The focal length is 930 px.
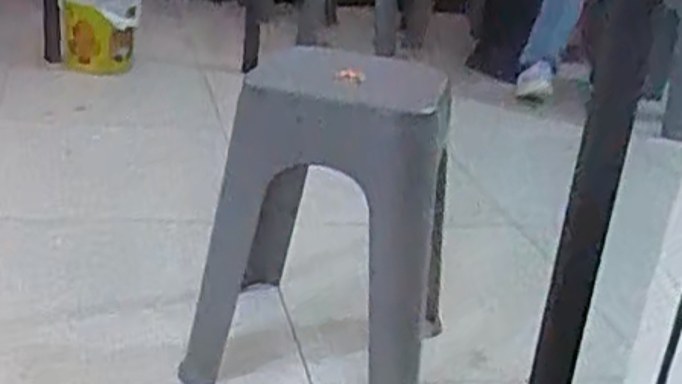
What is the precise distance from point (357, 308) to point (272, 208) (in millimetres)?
451

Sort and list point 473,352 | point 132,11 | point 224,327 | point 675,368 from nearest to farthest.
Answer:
point 675,368
point 224,327
point 473,352
point 132,11

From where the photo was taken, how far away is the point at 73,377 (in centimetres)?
145.9

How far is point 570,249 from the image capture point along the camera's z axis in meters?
1.234

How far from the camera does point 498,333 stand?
1.694 metres

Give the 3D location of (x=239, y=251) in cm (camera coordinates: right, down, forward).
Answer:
(-16.1, 9.3, 146.1)

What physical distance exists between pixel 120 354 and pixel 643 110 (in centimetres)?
86.3

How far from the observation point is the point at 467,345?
1665 mm

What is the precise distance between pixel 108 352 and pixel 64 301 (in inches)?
4.79

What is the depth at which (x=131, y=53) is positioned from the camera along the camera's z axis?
2.561m

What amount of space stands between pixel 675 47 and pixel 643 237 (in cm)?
24.3

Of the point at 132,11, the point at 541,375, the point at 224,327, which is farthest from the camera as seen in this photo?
the point at 132,11

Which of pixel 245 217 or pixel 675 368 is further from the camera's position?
pixel 245 217

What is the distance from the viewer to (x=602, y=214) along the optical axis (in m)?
1.200

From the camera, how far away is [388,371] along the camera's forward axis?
1402mm

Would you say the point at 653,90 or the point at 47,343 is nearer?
the point at 653,90

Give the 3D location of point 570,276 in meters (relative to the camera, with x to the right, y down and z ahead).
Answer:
(0.304, 0.113, 1.252)

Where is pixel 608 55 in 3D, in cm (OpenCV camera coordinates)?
(32.9, -16.8, 117.6)

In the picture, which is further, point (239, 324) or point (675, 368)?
point (239, 324)

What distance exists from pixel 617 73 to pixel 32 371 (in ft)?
3.260

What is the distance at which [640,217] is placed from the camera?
1.192m

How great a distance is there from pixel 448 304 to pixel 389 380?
1.414 feet

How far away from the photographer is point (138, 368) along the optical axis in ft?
4.651
